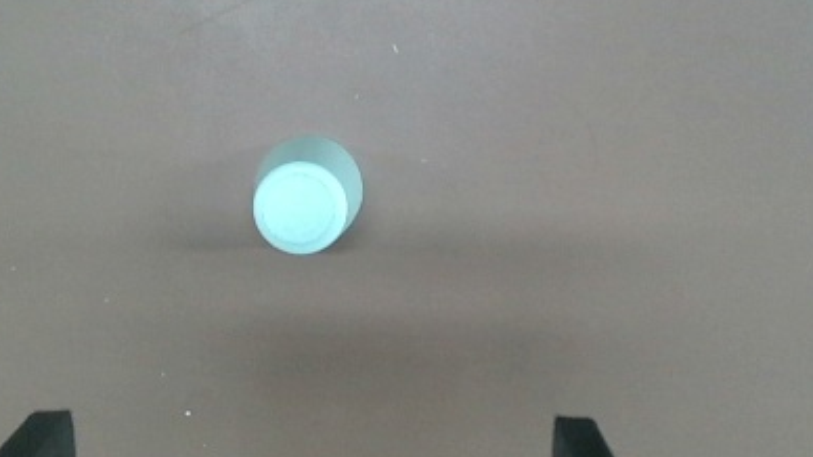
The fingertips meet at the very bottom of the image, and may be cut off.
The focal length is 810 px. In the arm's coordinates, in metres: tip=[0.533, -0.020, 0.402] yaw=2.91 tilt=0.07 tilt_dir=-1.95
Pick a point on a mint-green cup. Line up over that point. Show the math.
Mint-green cup: at (304, 204)
Where the gripper would land: (348, 212)
Offset right in the image: about -0.025 m
Offset up in the image: about 0.007 m
Image right, in the arm's axes = (cos(yaw), sin(yaw)) = (cos(2.91), sin(2.91)) = (-0.973, 0.230)
Image up, in the arm's axes = (-sin(yaw), cos(yaw)) = (-0.230, -0.973)
Move = offset right * image right + offset up * image up = -0.025 * (-0.973, 0.230) + 0.007 * (-0.230, -0.973) = (0.023, -0.013) m
Goal = tip + move = (0.533, -0.020) + (0.023, -0.013) = (0.556, -0.033) m
Distance to move = sqrt(0.023^2 + (-0.013)^2) = 0.026 m
Lined up before the move (within 0.02 m)? 0.026 >= 0.02, so no
